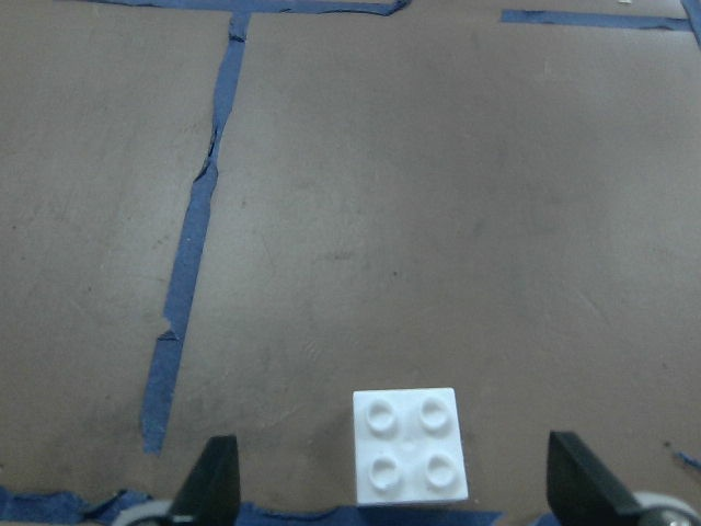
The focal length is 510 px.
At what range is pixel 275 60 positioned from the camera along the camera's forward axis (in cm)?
24.9

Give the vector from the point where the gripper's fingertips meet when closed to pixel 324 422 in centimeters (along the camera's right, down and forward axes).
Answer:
(-2.1, -0.4, 1.2)

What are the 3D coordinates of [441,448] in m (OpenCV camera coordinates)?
(0.026, 0.055, 0.150)

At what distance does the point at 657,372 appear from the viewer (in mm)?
182

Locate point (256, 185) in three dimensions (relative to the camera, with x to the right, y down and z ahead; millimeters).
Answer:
(-41, -33, 216)

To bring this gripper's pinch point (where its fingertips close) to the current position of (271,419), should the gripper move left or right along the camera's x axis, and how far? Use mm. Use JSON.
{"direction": "left", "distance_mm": 39}

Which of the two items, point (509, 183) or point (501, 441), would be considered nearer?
point (501, 441)

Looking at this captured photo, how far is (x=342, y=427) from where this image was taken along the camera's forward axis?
17.2cm

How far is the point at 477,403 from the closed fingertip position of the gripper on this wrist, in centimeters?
3.6

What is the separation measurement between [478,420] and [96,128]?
7.95 inches

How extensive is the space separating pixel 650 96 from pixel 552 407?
0.532ft

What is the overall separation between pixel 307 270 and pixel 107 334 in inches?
3.00

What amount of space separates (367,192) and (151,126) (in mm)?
103

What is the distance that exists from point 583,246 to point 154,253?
0.560 ft

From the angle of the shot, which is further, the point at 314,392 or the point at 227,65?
the point at 227,65

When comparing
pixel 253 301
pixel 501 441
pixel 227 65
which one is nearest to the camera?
pixel 501 441

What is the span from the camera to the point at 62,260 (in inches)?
7.82

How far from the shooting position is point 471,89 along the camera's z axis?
243 mm

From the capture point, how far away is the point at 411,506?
0.528 feet

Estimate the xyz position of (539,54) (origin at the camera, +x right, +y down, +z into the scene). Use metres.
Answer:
(0.093, -0.104, 0.254)

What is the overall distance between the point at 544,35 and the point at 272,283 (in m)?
0.191

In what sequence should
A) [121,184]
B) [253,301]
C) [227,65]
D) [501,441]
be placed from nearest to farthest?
[501,441] < [253,301] < [121,184] < [227,65]

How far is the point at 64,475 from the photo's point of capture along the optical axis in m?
0.164

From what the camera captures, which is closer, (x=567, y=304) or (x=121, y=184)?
(x=567, y=304)

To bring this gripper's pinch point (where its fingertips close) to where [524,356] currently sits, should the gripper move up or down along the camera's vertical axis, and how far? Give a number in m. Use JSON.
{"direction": "up", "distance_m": 0.024}

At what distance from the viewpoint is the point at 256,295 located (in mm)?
193

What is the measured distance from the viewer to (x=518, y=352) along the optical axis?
18.5cm
